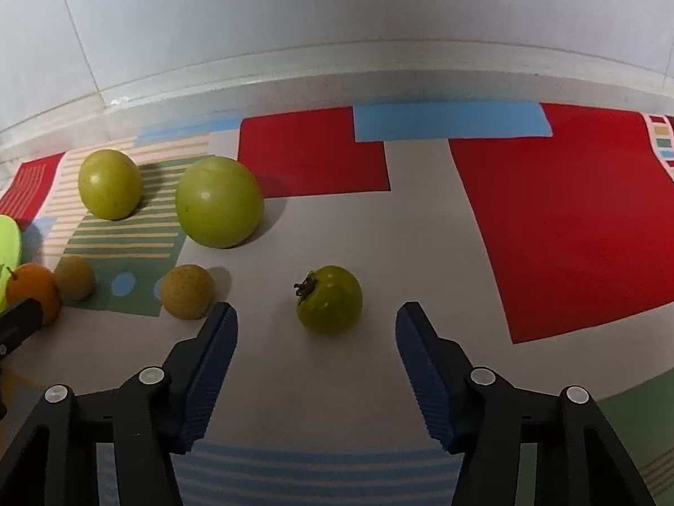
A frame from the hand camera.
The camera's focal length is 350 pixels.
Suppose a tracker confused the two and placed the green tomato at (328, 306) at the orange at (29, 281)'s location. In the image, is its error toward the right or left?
left
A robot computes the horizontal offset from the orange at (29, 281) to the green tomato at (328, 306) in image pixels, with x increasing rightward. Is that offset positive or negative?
positive
